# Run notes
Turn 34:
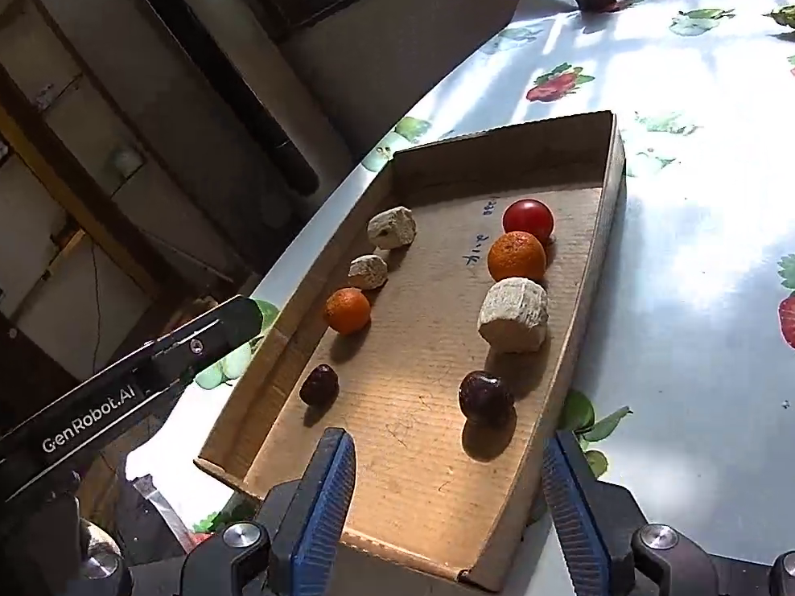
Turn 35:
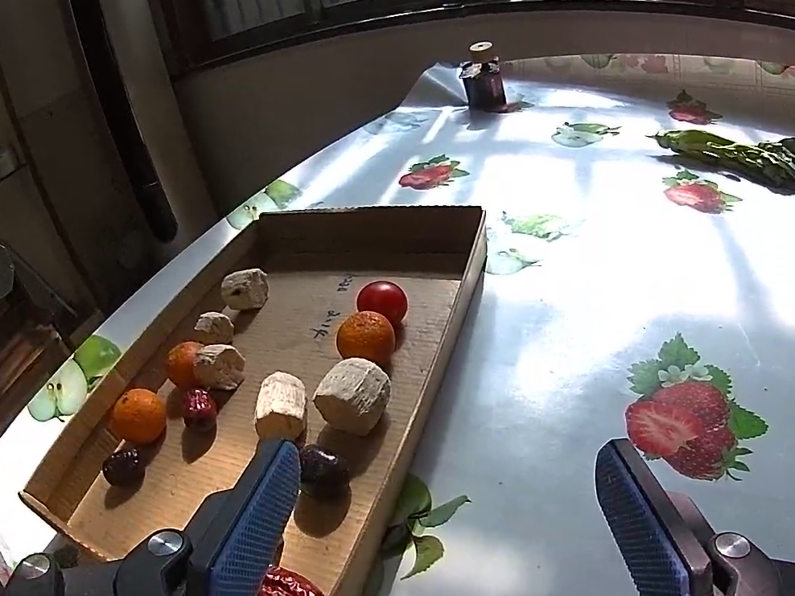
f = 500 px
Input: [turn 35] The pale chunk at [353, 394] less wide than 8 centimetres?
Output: yes
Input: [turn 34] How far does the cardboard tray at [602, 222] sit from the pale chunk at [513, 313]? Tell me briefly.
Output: Best guess: 7.2 centimetres.
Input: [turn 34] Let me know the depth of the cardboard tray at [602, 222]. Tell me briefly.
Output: Roughly 25.1 centimetres.
